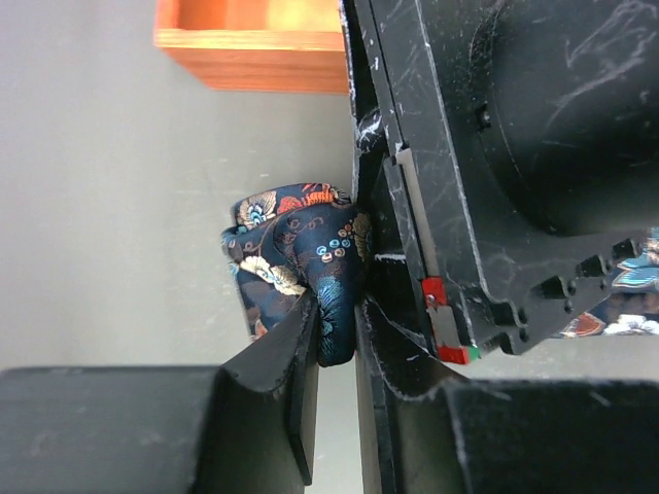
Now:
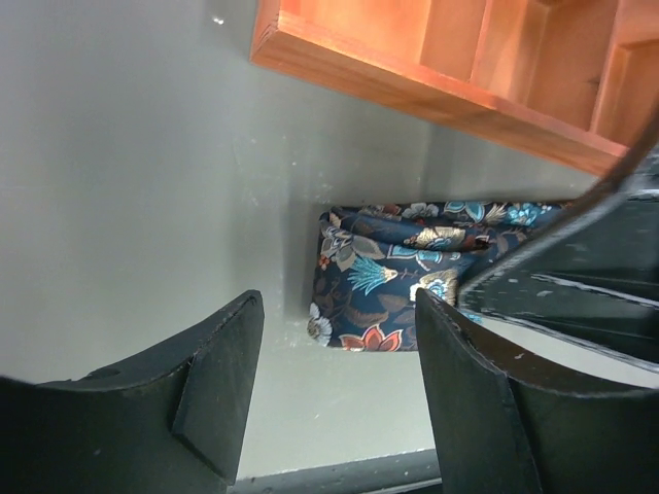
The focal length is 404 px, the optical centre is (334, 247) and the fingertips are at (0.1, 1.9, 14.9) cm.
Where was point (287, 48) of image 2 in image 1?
[197, 62]
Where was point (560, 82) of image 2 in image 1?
out of view
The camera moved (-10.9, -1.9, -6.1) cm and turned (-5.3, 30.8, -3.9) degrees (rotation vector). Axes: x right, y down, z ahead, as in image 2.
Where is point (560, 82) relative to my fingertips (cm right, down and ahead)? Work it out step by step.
In image 1: out of view, so can't triangulate
Estimated depth ≈ 23.0 cm
Right of the camera ≈ 13.1 cm
Down from the camera ≈ -9.5 cm
From the fingertips = (right, down, depth) − fingertips = (13.1, -9.5, 23.0) − (0.1, 1.9, 14.9) = (13.0, -11.4, 8.1) cm
Would the fingertips close on that exact spot? no
